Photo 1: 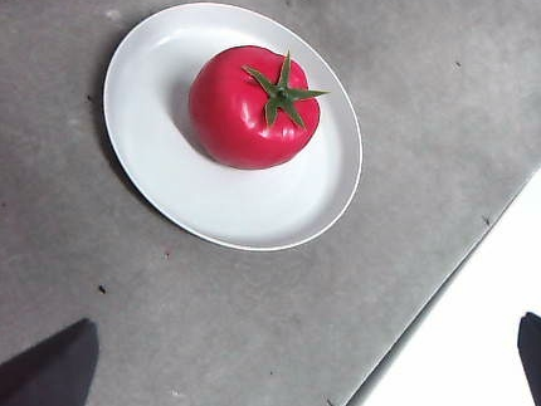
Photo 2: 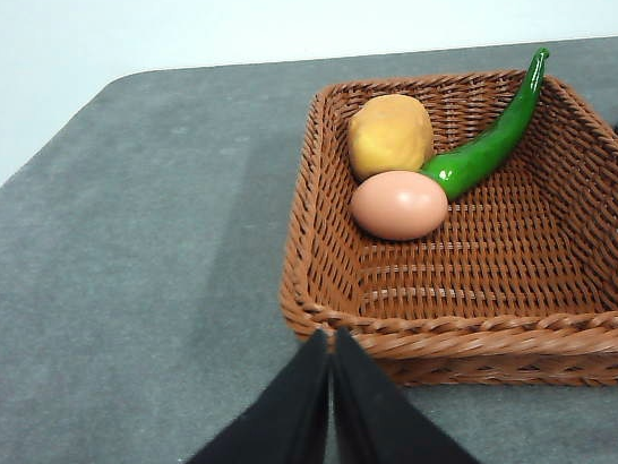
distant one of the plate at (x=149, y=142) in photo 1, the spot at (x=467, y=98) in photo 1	The spot at (x=467, y=98) in photo 1.
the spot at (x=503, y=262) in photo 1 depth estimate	47.3 cm.
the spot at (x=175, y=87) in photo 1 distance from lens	39.4 cm.
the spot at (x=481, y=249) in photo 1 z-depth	46.9 cm.
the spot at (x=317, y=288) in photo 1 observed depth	39.1 cm.
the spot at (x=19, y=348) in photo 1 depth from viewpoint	30.6 cm.
